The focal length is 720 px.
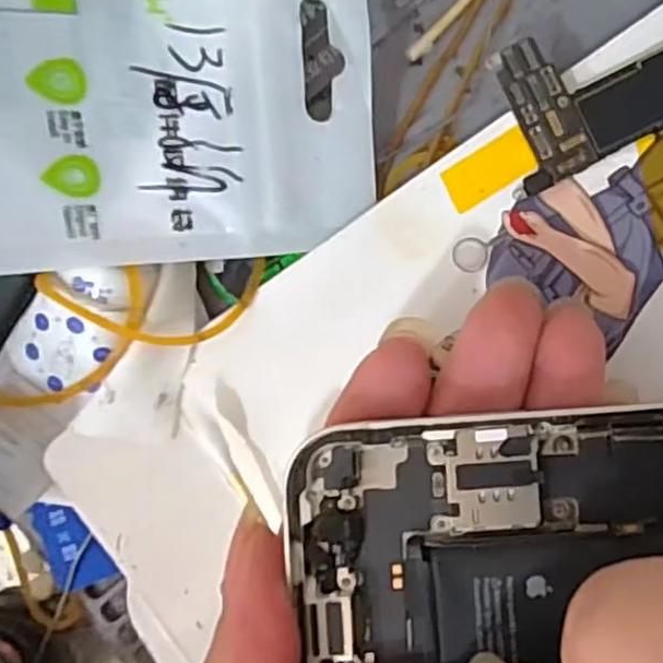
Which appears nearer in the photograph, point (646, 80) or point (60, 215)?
point (646, 80)

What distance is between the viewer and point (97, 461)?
6.74 inches

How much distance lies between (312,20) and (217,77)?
23 millimetres

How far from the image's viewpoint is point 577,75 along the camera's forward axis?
0.479 ft

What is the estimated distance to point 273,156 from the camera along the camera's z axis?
0.157 m

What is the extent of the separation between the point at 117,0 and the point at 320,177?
0.049 meters

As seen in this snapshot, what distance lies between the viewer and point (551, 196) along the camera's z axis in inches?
5.85

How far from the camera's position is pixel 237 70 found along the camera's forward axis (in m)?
0.151

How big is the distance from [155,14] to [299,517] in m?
0.100

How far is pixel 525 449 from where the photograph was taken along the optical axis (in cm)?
12.4

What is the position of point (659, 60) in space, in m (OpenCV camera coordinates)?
(0.067, -0.056, 0.136)

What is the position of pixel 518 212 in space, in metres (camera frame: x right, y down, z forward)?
(0.041, -0.026, 0.150)

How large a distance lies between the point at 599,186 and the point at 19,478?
0.462 feet

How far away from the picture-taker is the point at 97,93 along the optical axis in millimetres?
153

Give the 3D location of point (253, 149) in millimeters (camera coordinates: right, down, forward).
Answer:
(-14, -38, 156)

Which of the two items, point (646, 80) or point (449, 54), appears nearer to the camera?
point (646, 80)

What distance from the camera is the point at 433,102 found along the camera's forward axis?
0.535ft

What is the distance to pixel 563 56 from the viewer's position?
6.04 inches

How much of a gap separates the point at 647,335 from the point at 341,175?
2.96 inches

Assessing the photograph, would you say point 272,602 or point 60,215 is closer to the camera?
point 272,602
